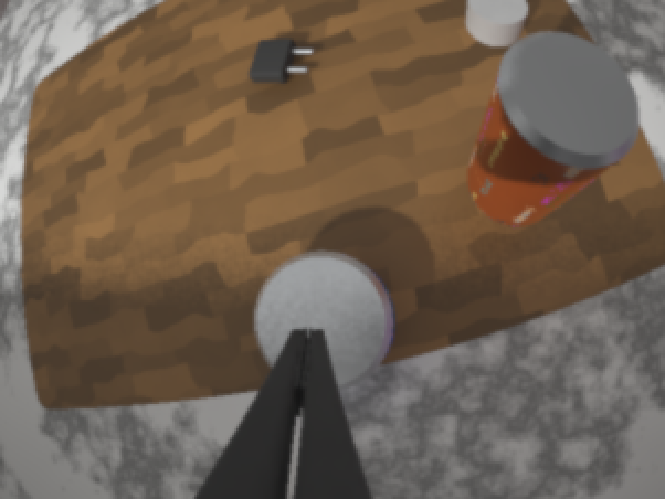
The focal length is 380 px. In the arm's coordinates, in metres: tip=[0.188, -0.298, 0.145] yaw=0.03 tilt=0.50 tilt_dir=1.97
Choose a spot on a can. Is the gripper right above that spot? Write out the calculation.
Can: pixel (332, 308)
Where the gripper would land: (355, 325)
Offset right in the picture ≈ -0.014 m
Offset up in the picture ≈ 0.010 m
Picture right, in the arm's axes = (cos(yaw), sin(yaw)) = (cos(0.03), sin(0.03)) = (1.000, 0.030)
Picture up, in the arm's axes = (-sin(yaw), cos(yaw)) = (-0.030, 1.000)
Move = offset right * picture right + offset up * picture up = -0.014 * (1.000, 0.030) + 0.010 * (-0.030, 1.000) = (-0.014, 0.010) m
New position = tip + move = (0.188, -0.298) + (-0.014, 0.010) = (0.174, -0.288) m
Distance to move = sqrt((-0.014)^2 + 0.010^2) = 0.017 m
Lined up (within 0.02 m)? 0.017 < 0.02, so yes
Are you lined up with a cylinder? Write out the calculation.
Cylinder: pixel (495, 14)
Where the gripper would land: (355, 325)
Offset right in the picture ≈ 0.110 m
Offset up in the picture ≈ 0.216 m
Picture right, in the arm's axes = (cos(yaw), sin(yaw)) = (cos(0.03), sin(0.03)) = (1.000, 0.030)
Picture up, in the arm's axes = (-sin(yaw), cos(yaw)) = (-0.030, 1.000)
Move = offset right * picture right + offset up * picture up = 0.110 * (1.000, 0.030) + 0.216 * (-0.030, 1.000) = (0.104, 0.219) m
New position = tip + move = (0.188, -0.298) + (0.104, 0.219) = (0.292, -0.079) m
Distance to move = sqrt(0.104^2 + 0.219^2) = 0.242 m
Lined up (within 0.02 m)? 0.242 >= 0.02, so no
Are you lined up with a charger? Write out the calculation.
Charger: pixel (275, 60)
Where the gripper would land: (355, 325)
Offset right in the picture ≈ -0.065 m
Offset up in the picture ≈ 0.198 m
Picture right, in the arm's axes = (cos(yaw), sin(yaw)) = (cos(0.03), sin(0.03)) = (1.000, 0.030)
Picture up, in the arm's axes = (-sin(yaw), cos(yaw)) = (-0.030, 1.000)
Move = offset right * picture right + offset up * picture up = -0.065 * (1.000, 0.030) + 0.198 * (-0.030, 1.000) = (-0.071, 0.196) m
New position = tip + move = (0.188, -0.298) + (-0.071, 0.196) = (0.117, -0.102) m
Distance to move = sqrt((-0.071)^2 + 0.196^2) = 0.208 m
Lined up (within 0.02 m)? 0.208 >= 0.02, so no
